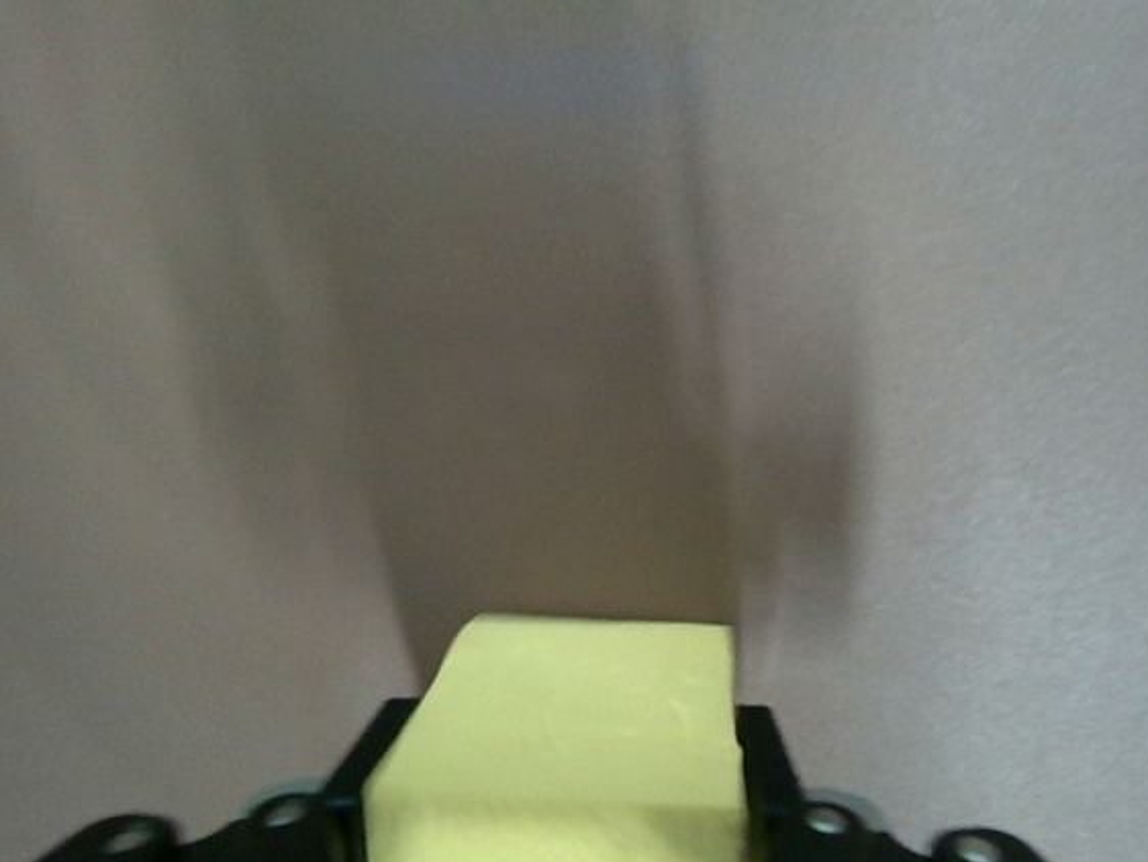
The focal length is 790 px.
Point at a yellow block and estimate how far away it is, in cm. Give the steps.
Position in the image: (554, 803)
Edge pixels: (370, 781), (740, 781)
Size in the image = 740 - 370 = 370 px
Actual size ≈ 5.5 cm
Distance = focal length · actual size / size in the image = 790 · 5.5 / 370 = 11.7 cm
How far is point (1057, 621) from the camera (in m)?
0.153
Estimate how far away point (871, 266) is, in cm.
14.6
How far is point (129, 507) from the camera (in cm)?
19.4
